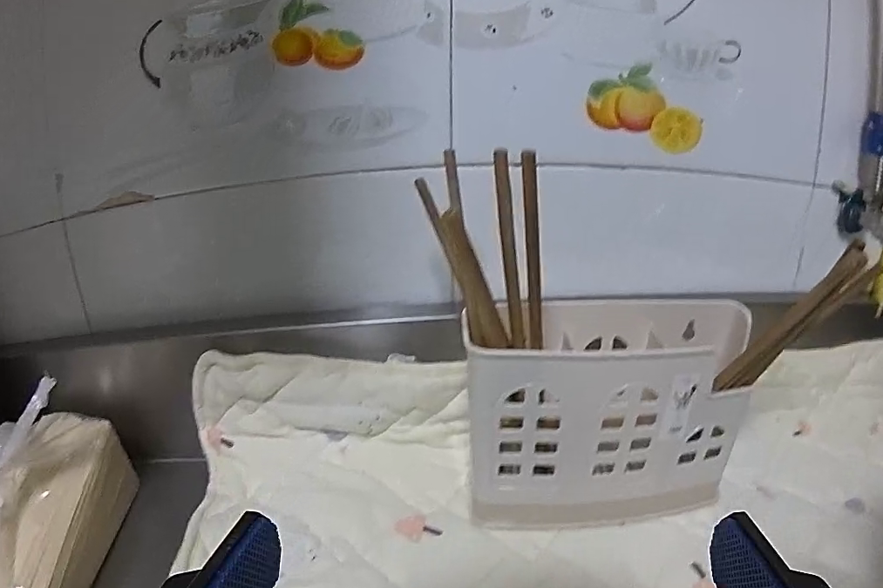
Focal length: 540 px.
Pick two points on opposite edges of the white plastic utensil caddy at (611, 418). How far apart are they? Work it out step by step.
Actual size ≈ 15.4 cm
Opposite edges: (605, 300), (617, 520)
Size in the image = √((617 − 605)² + (520 − 300)²) = 220 px
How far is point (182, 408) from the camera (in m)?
0.396
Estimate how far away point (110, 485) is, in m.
0.339
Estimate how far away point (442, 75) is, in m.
0.334
